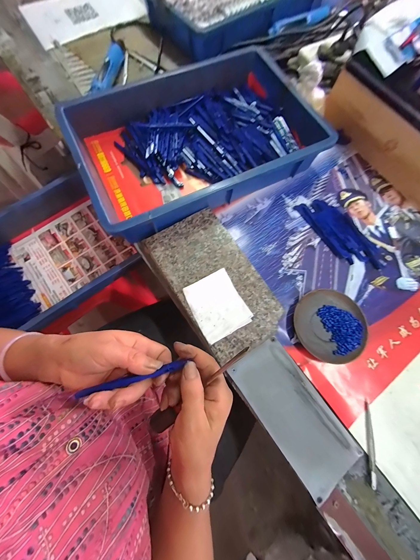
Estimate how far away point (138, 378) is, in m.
0.22
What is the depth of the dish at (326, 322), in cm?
34.2
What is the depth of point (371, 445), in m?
0.29
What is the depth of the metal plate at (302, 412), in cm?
30.7
